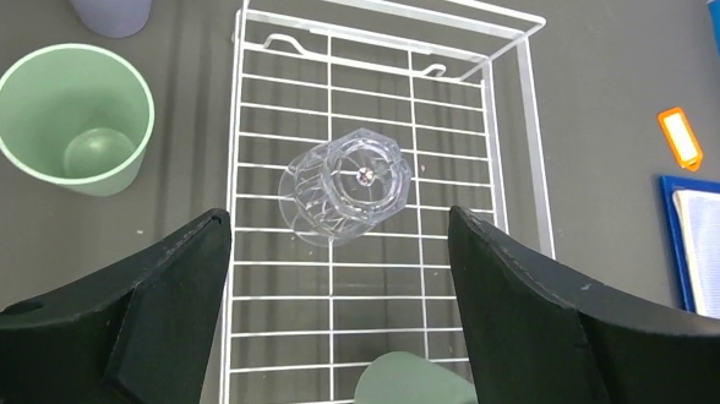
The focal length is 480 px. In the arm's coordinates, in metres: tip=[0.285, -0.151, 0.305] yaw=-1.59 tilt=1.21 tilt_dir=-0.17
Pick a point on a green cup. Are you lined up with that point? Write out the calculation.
Green cup: at (71, 114)
Spot straight below the gripper: (221, 276)
Gap right in the image ≈ -0.127 m
Gap up in the image ≈ 0.117 m
Image right, in the arm's axes = (cos(yaw), sin(yaw)) = (cos(-1.59), sin(-1.59)) = (-0.019, -1.000)
Image up, in the arm's axes = (-sin(yaw), cos(yaw)) = (1.000, -0.019)
Move = gap right × image right + gap up × image up = -0.127 × (-0.019, -1.000) + 0.117 × (1.000, -0.019) = (0.119, 0.125) m
New position = tip + move = (0.285, -0.151) + (0.119, 0.125) = (0.404, -0.026) m
Length of the move = √(0.119² + 0.125²) = 0.173 m
Lined up (within 0.02 m)? 0.173 ≥ 0.02, so no
